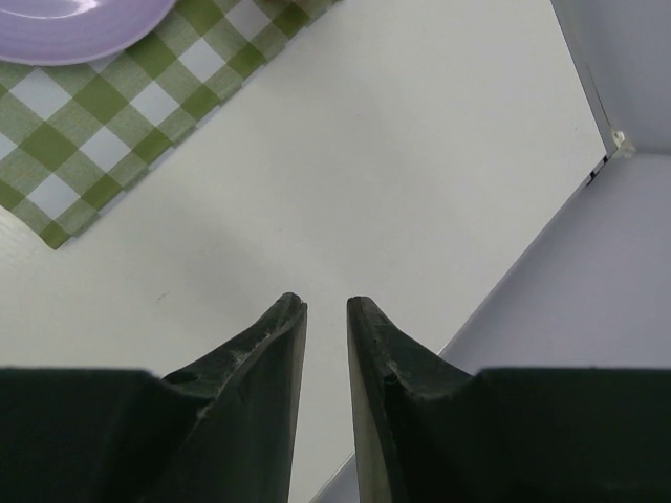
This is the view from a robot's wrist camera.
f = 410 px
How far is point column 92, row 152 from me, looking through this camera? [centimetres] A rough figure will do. 29 centimeters
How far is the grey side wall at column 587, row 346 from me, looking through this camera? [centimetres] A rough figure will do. 45 centimeters
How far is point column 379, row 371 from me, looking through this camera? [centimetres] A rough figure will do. 8 centimeters
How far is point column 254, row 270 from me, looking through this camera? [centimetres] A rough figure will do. 37 centimeters
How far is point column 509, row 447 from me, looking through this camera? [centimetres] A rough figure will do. 3 centimeters
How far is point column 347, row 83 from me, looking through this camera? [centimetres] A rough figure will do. 36 centimeters
